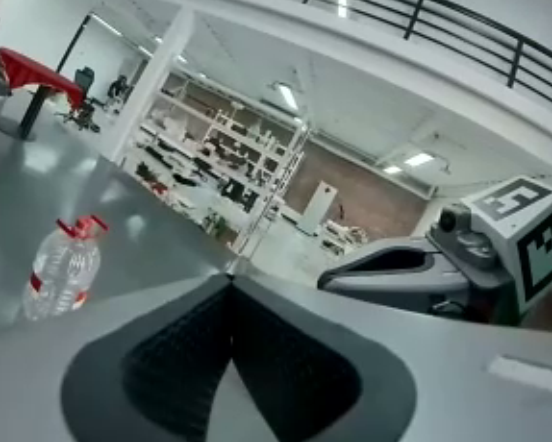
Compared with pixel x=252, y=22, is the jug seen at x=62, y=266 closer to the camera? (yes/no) Yes
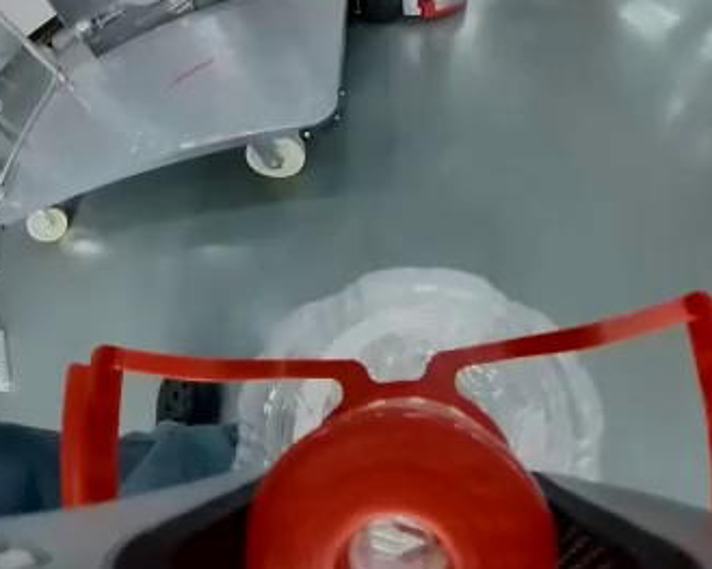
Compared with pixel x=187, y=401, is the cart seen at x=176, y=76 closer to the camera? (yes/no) No
